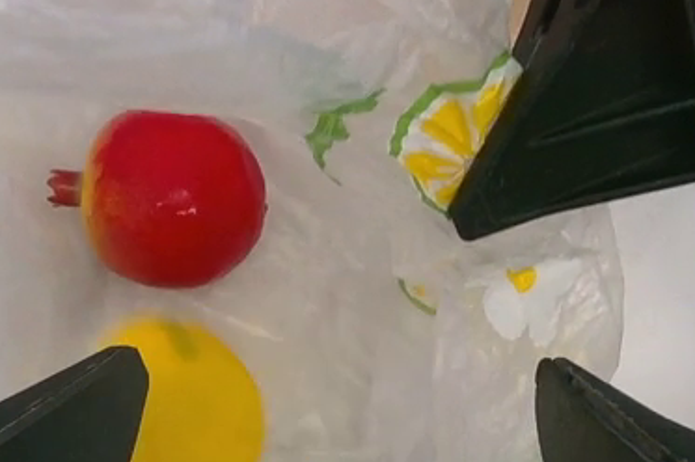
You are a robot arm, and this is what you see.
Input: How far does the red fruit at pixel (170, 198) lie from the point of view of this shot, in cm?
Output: 27.9 cm
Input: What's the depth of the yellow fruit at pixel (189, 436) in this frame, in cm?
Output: 32.3 cm
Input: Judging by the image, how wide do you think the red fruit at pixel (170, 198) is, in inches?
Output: 2.9 in
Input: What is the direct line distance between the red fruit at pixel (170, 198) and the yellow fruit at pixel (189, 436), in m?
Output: 0.109 m
